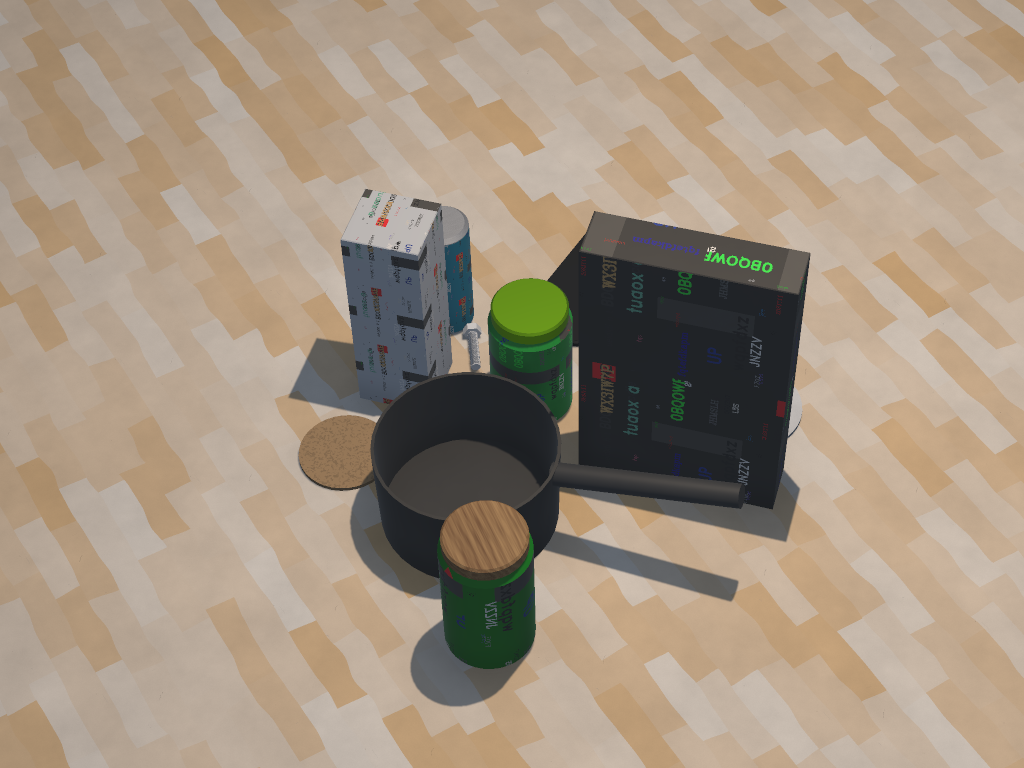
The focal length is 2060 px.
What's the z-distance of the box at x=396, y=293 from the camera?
~186 cm.
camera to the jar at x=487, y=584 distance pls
~169 cm.
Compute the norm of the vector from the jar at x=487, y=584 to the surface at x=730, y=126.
~74 cm.
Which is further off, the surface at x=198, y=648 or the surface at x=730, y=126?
The surface at x=730, y=126.
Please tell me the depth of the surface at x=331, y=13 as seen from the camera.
~237 cm.
